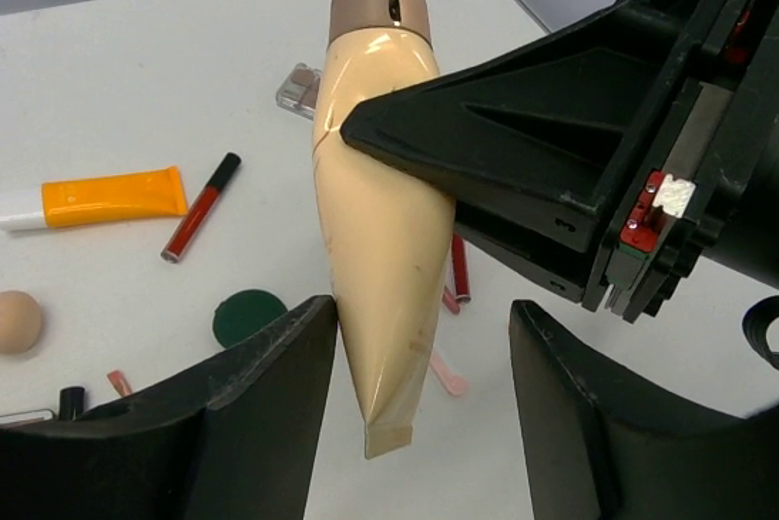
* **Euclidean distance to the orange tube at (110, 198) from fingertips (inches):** 13.6
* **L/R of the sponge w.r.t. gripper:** left
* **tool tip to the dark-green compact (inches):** 10.9
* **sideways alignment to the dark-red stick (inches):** left: 7.1
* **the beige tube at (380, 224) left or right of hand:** left
